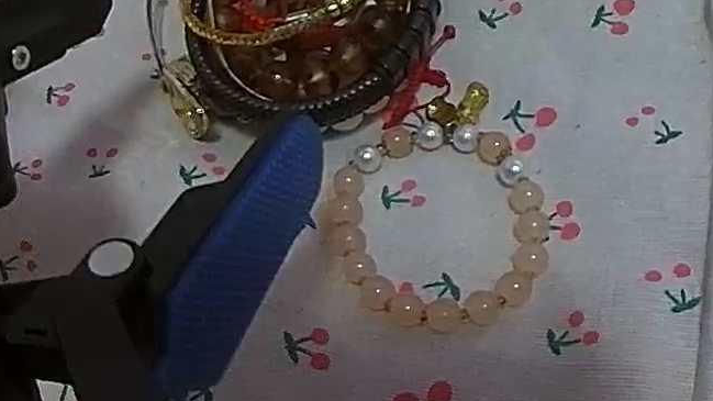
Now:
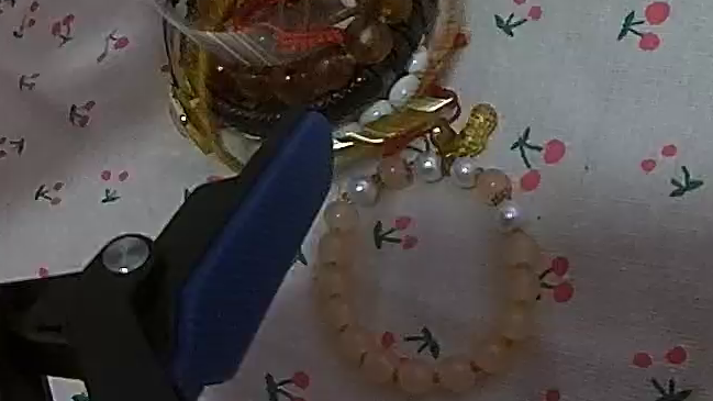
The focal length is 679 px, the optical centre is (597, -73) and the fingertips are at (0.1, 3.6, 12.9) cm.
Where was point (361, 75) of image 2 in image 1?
[360, 59]
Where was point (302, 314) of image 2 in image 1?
[314, 274]
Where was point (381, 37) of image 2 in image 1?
[387, 24]
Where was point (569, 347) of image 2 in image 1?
[583, 275]
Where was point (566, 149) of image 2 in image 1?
[557, 114]
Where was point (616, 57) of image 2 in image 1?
[591, 42]
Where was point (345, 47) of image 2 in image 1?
[344, 35]
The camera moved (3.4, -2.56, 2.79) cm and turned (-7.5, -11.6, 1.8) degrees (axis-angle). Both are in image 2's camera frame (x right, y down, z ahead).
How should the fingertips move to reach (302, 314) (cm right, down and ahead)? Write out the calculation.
In image 1: (314, 274)
Lens distortion: too large to triangulate
Depth ≈ 12.9 cm
Right of the camera ≈ -6.9 cm
Down from the camera ≈ 9.1 cm
Offset = (right, down, depth) − fingertips = (-6.9, 9.1, 12.9) − (0.1, 3.6, 12.9) = (-7.0, 5.5, 0.0) cm
Between the fingers? no
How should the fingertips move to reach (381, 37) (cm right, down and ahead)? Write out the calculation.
In image 1: (387, 24)
Lens distortion: small
Corrected for the turn = (387, 24) rotated by (7.5, 11.6, -1.8) degrees = (534, -64)
Shift in x = 534 − 381 = 153 px
Pixels from centre = 534 − 597 = -63 px
Depth = (focal length × move right − pixels from centre × move ahead) / shift = (679 × 3.4 − (-63) × 2.79) / 153 = (2308.6 − (-175.77)) / 153 = 2484.37 / 153 = 16.2 cm
Right of the camera ≈ -5.4 cm
Down from the camera ≈ 2.8 cm
Offset = (right, down, depth) − fingertips = (-5.4, 2.8, 16.2) − (0.1, 3.6, 12.9) = (-5.5, -0.8, 3.3) cm
Between the fingers? no
